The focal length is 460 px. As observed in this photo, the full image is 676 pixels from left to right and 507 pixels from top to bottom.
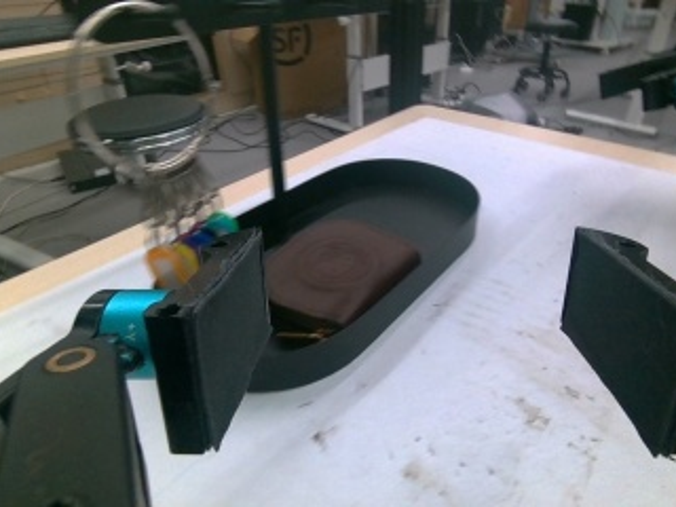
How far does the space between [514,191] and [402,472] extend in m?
0.333

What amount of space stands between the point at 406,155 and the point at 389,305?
12.07 inches

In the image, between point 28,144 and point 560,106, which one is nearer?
point 28,144

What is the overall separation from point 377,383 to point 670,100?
29.9 cm

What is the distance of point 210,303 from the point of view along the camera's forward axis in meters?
0.079

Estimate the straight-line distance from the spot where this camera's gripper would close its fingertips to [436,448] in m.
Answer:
0.154

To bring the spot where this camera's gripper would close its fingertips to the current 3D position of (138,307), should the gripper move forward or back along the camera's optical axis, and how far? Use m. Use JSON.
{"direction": "back", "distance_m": 0.028}

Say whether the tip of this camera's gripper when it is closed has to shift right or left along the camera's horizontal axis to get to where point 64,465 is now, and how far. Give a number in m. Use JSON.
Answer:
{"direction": "left", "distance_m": 0.048}

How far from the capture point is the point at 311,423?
250 mm

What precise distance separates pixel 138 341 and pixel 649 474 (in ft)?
0.803

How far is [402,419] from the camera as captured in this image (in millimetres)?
247

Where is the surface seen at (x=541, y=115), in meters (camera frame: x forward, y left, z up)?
(2.618, -1.209, 0.821)

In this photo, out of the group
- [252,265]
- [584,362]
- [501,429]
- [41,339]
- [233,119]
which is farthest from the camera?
[233,119]

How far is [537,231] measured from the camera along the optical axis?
15.63 inches

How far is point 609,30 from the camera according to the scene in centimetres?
357.5

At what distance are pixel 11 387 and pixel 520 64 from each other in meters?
4.048

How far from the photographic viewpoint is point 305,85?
262.4cm

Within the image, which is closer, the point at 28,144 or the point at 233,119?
the point at 28,144

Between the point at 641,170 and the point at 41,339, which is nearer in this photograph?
the point at 41,339

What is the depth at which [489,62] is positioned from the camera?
11.737 ft

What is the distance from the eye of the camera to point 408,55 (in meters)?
1.377

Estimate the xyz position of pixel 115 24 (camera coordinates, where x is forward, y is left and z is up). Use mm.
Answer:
(238, 111, 115)

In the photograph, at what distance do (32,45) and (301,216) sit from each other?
48.35 inches

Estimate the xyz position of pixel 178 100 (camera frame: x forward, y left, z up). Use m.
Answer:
(1.206, 0.404, 0.392)

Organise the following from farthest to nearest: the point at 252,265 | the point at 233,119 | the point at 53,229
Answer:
1. the point at 233,119
2. the point at 53,229
3. the point at 252,265

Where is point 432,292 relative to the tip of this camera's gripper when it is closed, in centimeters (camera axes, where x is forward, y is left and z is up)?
(22.2, -5.1, -2.1)

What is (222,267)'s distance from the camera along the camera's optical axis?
0.288 ft
